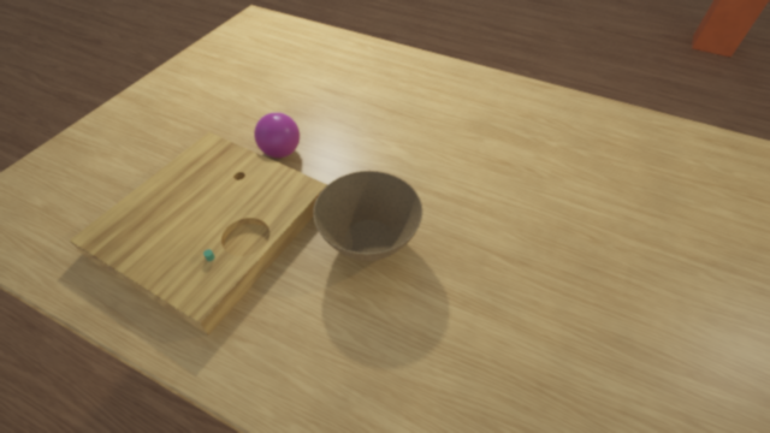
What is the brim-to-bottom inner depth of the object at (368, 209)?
5.0 cm.
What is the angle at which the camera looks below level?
51 deg.
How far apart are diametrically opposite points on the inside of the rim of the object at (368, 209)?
10.6 cm.
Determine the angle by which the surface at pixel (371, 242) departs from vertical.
90 deg.
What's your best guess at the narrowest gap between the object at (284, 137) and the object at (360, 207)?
10.6 cm.
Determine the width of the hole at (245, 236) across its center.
5.0 cm.
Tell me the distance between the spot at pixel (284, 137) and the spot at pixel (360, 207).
13.2 cm.
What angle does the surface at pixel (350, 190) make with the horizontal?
64 deg.
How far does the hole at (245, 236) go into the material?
1.0 cm.
